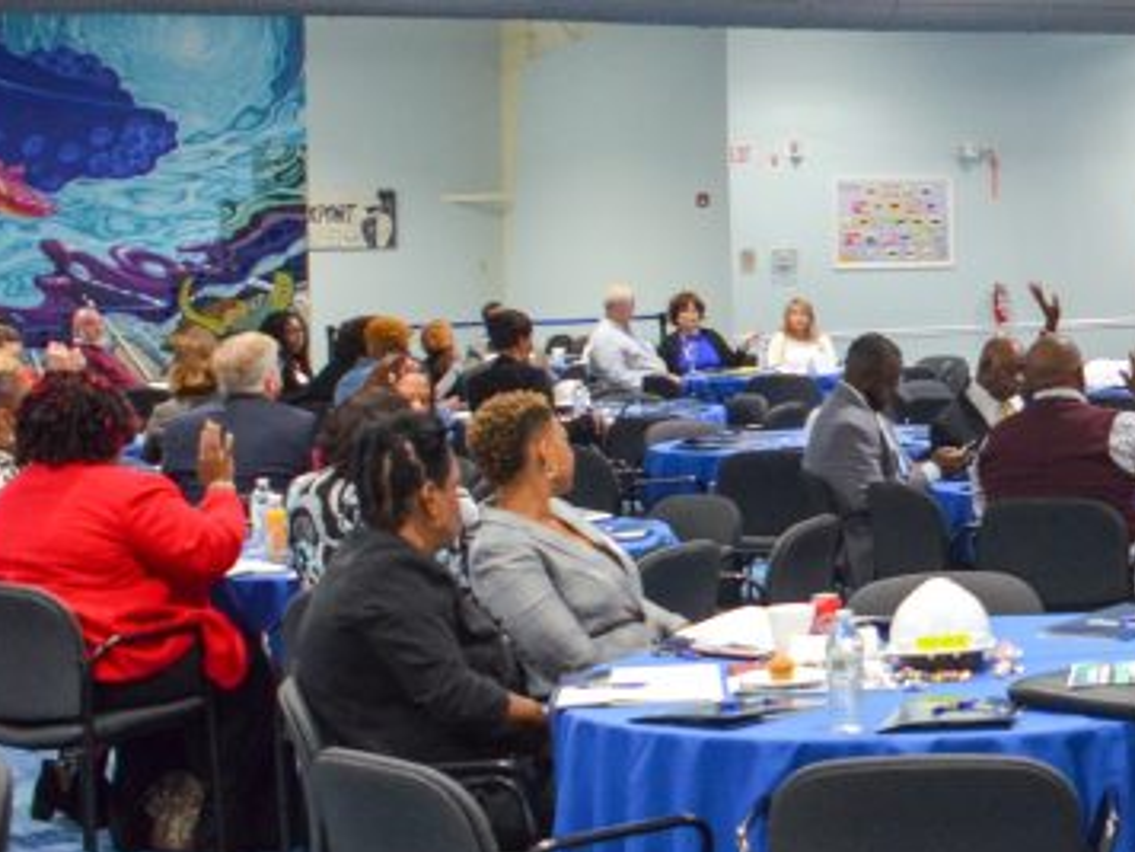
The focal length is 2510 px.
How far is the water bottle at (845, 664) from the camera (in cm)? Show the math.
Edges: (847, 609), (847, 734)
Real size ≈ 22.1 cm
Size in the image = 734 − 609 = 125 px
Distance from the camera = focal length × real size / size in the image = 2510 × 22.1 / 125 = 443.8 cm
